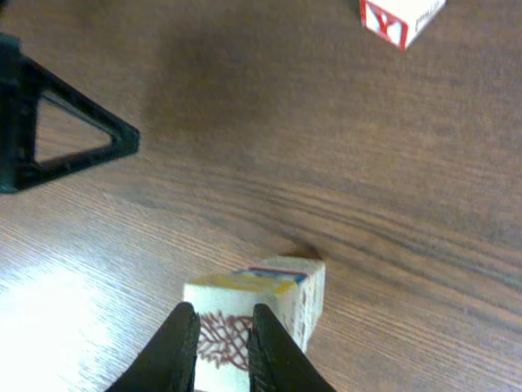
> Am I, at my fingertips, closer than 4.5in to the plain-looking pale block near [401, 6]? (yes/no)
no
